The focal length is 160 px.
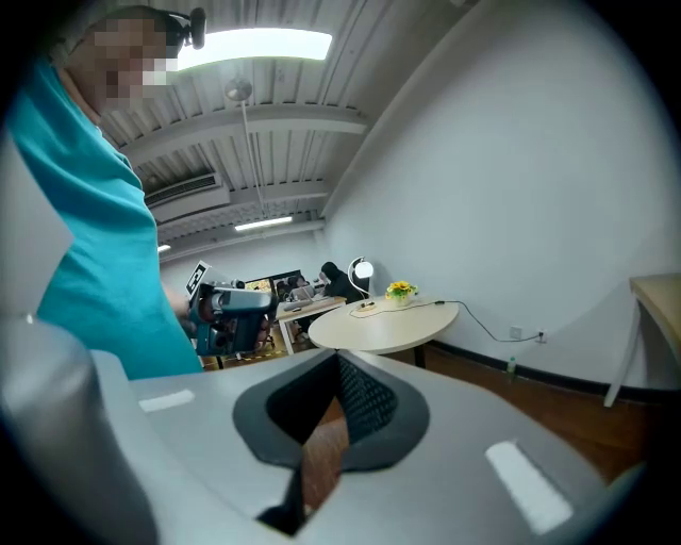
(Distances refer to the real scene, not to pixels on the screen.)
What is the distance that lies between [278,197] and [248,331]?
368.7cm

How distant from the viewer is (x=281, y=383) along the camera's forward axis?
61 mm

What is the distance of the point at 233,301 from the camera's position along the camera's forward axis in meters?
0.19

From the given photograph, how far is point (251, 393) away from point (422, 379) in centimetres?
7.9

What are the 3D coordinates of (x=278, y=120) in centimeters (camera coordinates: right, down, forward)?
(-73.0, -166.0, 152.0)

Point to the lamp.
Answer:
(362,270)

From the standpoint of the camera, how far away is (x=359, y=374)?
0.259 ft

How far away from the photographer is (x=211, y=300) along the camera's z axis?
0.20 meters

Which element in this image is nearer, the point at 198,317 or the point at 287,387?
the point at 287,387

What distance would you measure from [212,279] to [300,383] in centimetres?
25.4

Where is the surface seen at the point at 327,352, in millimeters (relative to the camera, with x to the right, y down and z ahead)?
(-8, 63, 100)

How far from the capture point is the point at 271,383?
6.0 cm

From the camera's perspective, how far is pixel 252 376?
64 millimetres

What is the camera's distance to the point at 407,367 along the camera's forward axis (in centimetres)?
7.8

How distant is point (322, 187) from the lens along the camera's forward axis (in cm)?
366.7

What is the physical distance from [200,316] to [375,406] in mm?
258
